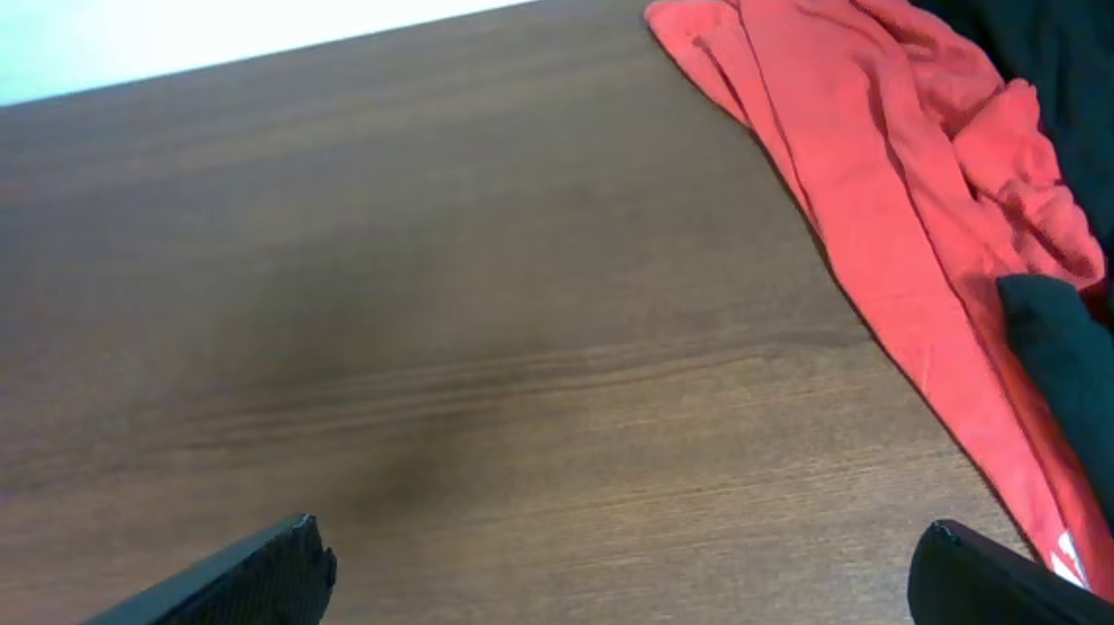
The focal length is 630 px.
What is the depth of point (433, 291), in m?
0.443
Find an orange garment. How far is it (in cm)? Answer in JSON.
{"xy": [885, 115], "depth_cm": 44.1}
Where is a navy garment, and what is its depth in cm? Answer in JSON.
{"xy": [1087, 32], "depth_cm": 43.3}
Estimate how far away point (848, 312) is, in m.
0.393
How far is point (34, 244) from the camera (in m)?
0.520
